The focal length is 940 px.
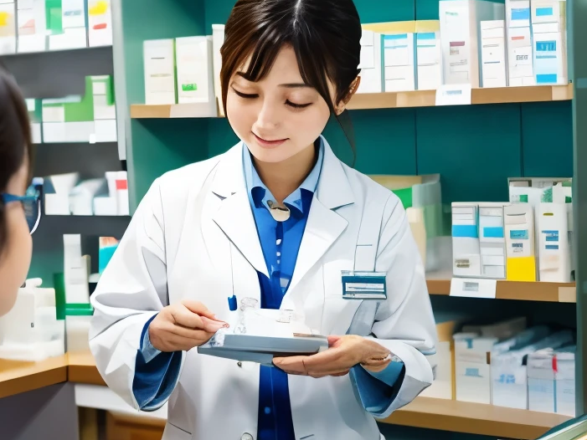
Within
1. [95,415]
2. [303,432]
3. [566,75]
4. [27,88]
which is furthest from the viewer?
[27,88]

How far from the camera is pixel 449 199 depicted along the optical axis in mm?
3454

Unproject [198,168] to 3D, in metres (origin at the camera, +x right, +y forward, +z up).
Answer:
(-0.22, 2.16, 0.12)

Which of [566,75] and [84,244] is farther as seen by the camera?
[84,244]

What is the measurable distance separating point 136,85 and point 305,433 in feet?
6.96

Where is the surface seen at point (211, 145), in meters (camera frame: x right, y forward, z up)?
(-0.35, 4.02, 0.32)

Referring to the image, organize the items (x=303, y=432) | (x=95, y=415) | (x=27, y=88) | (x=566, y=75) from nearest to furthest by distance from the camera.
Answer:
(x=303, y=432) < (x=566, y=75) < (x=95, y=415) < (x=27, y=88)

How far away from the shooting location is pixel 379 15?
11.8 ft

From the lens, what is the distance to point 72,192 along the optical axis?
3923mm

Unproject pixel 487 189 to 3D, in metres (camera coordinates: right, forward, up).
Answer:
(0.70, 3.39, 0.11)

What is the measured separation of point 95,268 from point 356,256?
86.2 inches

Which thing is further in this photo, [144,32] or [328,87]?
[144,32]

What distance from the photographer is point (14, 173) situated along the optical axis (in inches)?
31.4

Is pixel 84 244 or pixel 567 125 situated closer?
pixel 567 125

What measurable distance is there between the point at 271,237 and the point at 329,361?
0.38m

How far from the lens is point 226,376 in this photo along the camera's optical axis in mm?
1988

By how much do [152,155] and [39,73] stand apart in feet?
3.09

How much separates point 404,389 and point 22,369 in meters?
2.07

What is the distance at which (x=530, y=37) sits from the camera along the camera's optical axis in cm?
289

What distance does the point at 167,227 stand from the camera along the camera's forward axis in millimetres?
2036

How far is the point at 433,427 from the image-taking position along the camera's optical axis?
3.08m

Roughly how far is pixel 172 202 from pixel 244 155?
20cm

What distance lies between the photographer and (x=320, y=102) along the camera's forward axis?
6.52 ft
